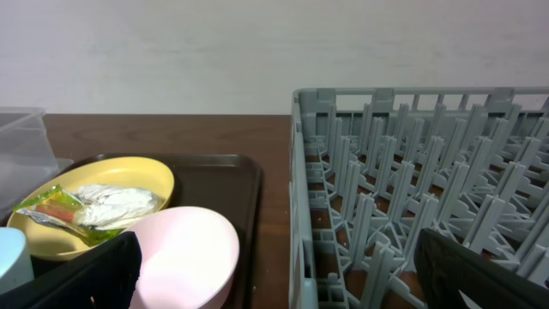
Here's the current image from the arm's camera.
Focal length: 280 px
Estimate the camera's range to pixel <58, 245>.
Depth: 30 centimeters.
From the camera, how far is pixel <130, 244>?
Maybe 9 centimeters.
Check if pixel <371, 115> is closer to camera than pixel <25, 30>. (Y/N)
Y
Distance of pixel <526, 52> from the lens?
That's 50 centimeters.
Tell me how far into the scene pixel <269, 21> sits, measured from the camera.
Roughly 51 centimeters.
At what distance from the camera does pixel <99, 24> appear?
Roughly 54 centimeters from the viewpoint.
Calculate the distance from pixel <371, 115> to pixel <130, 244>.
Best guess: 41 centimeters.
